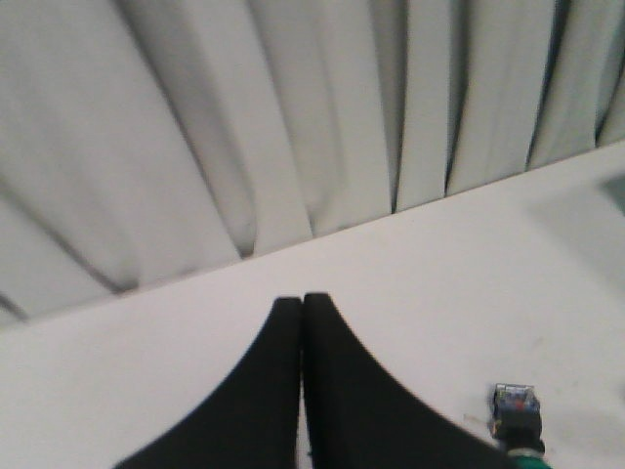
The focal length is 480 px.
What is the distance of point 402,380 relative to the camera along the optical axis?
489mm

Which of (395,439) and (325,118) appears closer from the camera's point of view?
(395,439)

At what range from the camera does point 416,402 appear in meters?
0.071

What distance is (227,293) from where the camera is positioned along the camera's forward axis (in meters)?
0.621

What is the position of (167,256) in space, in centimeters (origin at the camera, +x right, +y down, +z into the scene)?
(-18.0, 5.4, 59.6)

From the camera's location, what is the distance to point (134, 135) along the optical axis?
46.2 centimetres

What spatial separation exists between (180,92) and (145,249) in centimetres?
21.0

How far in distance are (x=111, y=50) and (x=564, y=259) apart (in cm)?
53.4

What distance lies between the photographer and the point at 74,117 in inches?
17.07

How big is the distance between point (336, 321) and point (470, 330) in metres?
0.463

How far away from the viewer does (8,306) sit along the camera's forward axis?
0.571 meters

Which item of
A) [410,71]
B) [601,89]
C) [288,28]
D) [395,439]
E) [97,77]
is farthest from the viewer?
[601,89]

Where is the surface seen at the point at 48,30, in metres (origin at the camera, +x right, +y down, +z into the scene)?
(-0.207, -0.142, 0.377)

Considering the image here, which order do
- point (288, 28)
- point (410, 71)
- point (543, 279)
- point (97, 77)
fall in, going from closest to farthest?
point (97, 77) → point (288, 28) → point (410, 71) → point (543, 279)

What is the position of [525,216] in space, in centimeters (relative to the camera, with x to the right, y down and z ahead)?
(28.2, 0.5, 63.9)

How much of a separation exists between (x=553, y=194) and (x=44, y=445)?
680 millimetres

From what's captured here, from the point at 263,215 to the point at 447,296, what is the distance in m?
0.239

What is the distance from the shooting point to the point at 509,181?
2.292ft

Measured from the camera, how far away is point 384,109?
1.806ft

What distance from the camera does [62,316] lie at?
614 mm

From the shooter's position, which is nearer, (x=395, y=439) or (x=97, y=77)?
(x=395, y=439)

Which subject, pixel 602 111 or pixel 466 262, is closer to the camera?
pixel 466 262

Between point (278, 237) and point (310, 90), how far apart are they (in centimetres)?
21.2
